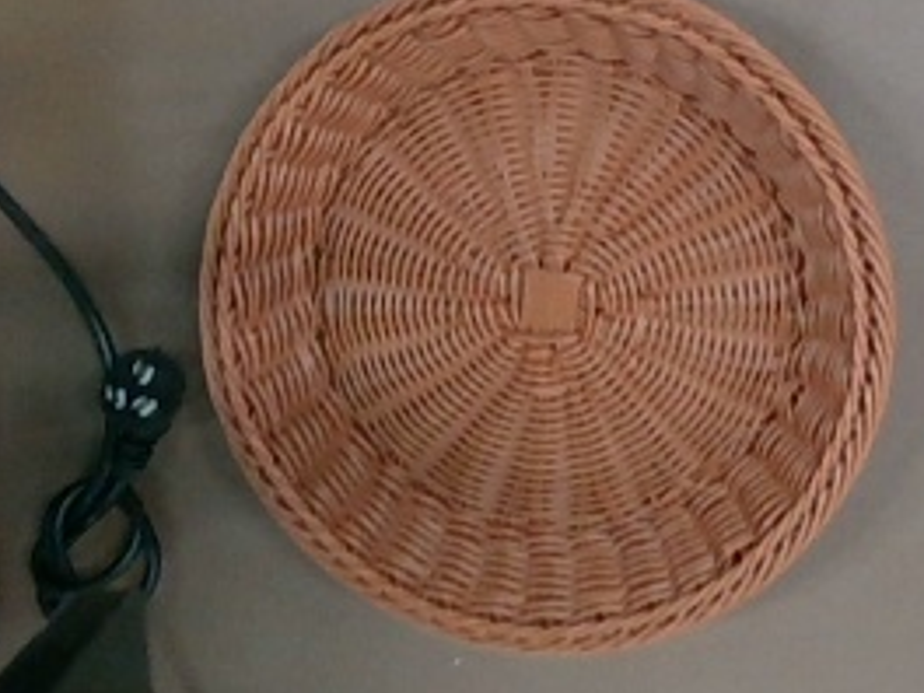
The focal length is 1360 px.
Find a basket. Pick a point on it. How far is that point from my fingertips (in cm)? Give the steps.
Where the fingertips would meet: at (559, 614), depth ~ 16.3 cm
Basket: at (547, 274), depth ~ 60.1 cm
Ahead = object depth - fingertip depth = 60.1 - 16.3 = 43.8 cm
Right of the fingertips ~ -3.8 cm
Down from the fingertips ~ -1.0 cm
Distance = sqrt(ahead**2 + right**2 + down**2) = sqrt(43.8**2 + (-3.8)**2 + (-1.0)**2) = 44.0 cm
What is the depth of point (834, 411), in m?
0.566
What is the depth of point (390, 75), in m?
0.579
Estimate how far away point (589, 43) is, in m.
0.576
